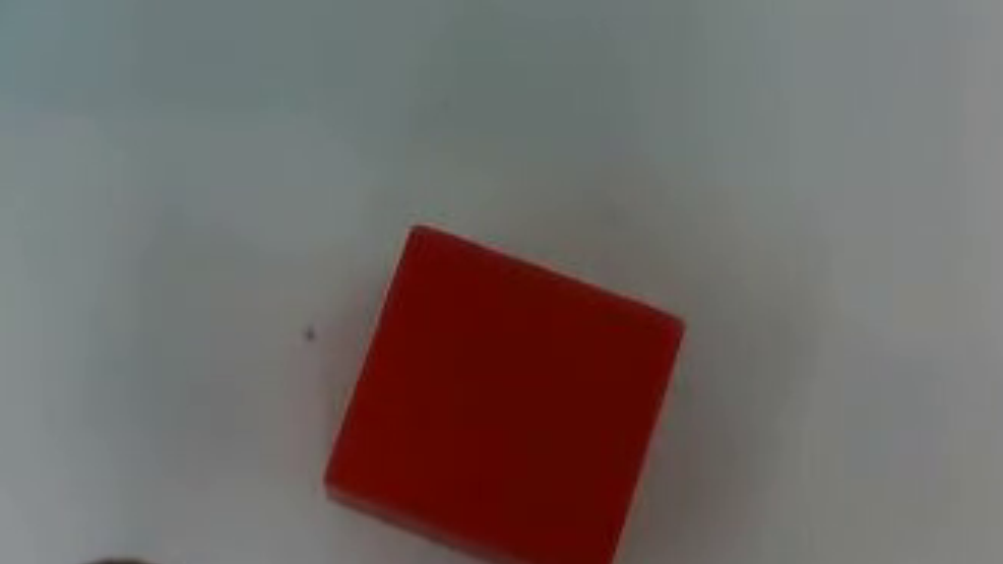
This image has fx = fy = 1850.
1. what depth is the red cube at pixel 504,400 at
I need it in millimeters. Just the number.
309
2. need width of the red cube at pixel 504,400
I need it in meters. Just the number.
0.049
